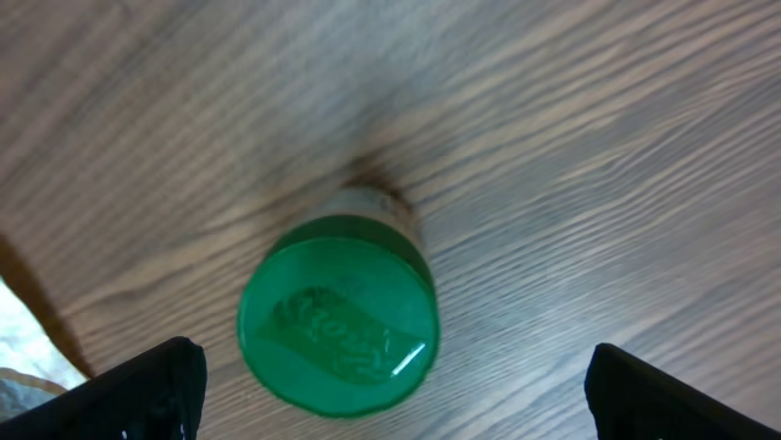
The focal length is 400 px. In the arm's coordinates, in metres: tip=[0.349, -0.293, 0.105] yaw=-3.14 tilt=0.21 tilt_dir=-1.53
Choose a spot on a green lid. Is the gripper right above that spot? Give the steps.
Green lid: at (338, 314)
Where the gripper would land: (389, 311)
Error right in the picture ≈ -0.015 m
Error up in the picture ≈ -0.001 m
Picture right, in the arm's axes = (cos(yaw), sin(yaw)) = (cos(-3.14), sin(-3.14)) = (-1.000, -0.002)
Picture up, in the arm's axes = (-sin(yaw), cos(yaw)) = (0.002, -1.000)
Move = error right · picture right + error up · picture up = -0.015 · (-1.000, -0.002) + (-0.001) · (0.002, -1.000) = (0.015, 0.001) m
Target = tip + move = (0.349, -0.293) + (0.015, 0.001) = (0.364, -0.292) m
Distance to move = √(0.015² + 0.001²) = 0.015 m
Lined up (within 0.02 m)? 0.015 < 0.02, so yes
